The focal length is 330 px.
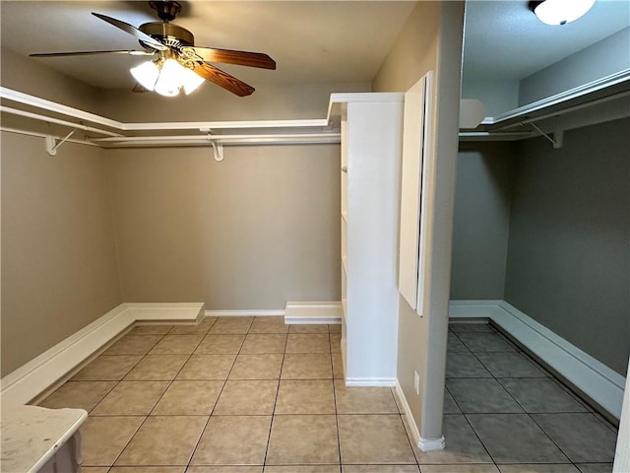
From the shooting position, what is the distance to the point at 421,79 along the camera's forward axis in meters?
1.67

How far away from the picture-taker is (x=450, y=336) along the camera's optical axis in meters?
3.21

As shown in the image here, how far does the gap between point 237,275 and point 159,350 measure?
1043mm

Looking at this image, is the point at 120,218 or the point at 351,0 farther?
the point at 120,218

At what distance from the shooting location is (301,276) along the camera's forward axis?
3623mm

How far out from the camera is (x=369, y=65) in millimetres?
2811

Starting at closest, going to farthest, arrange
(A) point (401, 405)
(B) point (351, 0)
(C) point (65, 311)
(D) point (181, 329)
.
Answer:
(B) point (351, 0) → (A) point (401, 405) → (C) point (65, 311) → (D) point (181, 329)

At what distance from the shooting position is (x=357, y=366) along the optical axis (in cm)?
242

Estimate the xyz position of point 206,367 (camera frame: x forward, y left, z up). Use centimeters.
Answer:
(272, 91, -109)

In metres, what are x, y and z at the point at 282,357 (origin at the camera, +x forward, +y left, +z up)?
(2.85, 0.29, -1.06)

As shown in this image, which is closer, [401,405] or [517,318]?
[401,405]

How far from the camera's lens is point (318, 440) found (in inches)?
75.1

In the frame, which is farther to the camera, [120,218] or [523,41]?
[120,218]

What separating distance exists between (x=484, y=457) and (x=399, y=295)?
3.30 feet

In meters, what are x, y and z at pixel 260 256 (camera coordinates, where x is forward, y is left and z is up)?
(3.59, 0.60, -0.22)

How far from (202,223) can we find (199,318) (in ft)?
3.42

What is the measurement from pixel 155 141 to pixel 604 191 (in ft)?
12.2

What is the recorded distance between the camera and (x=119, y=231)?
3500 mm

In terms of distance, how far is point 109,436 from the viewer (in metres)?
1.98

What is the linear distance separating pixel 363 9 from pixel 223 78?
2.95 ft

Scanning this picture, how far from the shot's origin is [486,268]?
3449mm

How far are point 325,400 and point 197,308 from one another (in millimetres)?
1927

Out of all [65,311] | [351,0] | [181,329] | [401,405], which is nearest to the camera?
[351,0]
